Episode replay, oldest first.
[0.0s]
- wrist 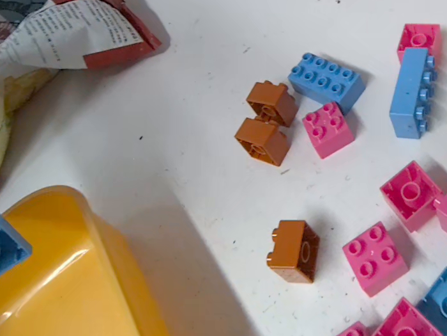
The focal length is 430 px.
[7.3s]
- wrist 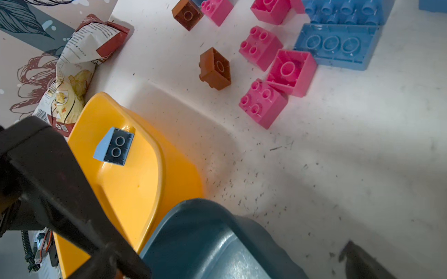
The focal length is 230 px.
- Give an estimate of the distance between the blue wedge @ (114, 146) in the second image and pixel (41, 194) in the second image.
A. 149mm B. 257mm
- B. 257mm
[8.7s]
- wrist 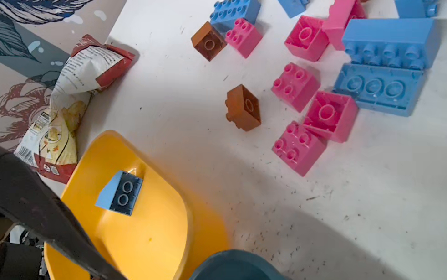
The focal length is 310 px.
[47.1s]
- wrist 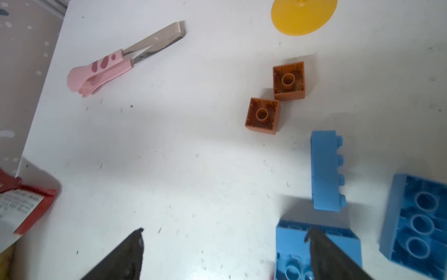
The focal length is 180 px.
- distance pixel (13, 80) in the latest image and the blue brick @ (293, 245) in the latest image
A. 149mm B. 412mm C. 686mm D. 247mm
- C. 686mm
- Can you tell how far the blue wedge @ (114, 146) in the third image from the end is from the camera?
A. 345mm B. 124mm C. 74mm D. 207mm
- A. 345mm
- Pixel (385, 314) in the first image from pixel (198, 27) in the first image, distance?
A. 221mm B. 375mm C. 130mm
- B. 375mm
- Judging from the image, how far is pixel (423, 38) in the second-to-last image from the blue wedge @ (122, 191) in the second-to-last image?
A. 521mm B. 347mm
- B. 347mm
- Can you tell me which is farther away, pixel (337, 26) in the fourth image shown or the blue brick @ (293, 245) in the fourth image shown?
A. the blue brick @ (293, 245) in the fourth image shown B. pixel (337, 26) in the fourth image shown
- B. pixel (337, 26) in the fourth image shown
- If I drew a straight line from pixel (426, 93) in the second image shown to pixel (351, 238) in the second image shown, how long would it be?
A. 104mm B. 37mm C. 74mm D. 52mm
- A. 104mm
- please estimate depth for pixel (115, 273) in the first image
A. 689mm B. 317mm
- B. 317mm
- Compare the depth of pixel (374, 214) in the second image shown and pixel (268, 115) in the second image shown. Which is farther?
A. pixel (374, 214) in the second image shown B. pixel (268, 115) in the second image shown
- B. pixel (268, 115) in the second image shown
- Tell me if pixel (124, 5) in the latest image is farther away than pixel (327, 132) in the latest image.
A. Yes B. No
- A. Yes
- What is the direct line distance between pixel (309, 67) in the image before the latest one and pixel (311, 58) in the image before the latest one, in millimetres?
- 13mm
